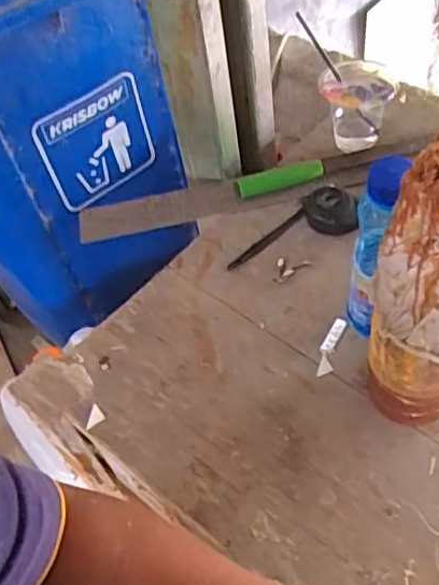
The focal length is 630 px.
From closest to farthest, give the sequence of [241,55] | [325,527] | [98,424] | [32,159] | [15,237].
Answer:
1. [325,527]
2. [98,424]
3. [241,55]
4. [32,159]
5. [15,237]

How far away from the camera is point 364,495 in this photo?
1.827ft

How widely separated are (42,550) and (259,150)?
25.15 inches

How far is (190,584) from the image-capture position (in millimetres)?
312

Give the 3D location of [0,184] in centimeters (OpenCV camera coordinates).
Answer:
(-34.7, -17.4, 107.1)

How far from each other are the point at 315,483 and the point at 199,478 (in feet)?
0.35

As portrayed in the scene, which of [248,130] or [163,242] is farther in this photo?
[163,242]

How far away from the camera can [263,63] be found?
29.98 inches

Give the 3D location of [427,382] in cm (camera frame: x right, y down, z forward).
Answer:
(17.2, 7.4, 50.6)

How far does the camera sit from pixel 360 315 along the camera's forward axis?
24.31 inches

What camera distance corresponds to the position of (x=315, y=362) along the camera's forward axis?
64.2cm

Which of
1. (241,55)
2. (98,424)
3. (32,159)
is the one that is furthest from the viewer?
(32,159)

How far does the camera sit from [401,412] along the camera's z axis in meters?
0.56

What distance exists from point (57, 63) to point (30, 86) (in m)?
0.05

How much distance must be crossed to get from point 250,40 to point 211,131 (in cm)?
11.4

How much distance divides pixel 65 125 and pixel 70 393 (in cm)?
55.6

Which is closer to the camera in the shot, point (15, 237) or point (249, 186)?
point (249, 186)

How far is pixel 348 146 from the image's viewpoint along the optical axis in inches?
32.47

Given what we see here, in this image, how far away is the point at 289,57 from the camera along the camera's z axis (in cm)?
131.7

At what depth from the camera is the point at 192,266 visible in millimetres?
738

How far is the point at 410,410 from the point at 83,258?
817 millimetres

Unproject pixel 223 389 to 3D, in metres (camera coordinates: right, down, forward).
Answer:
(0.006, 0.097, 0.634)

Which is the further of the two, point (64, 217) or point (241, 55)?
point (64, 217)
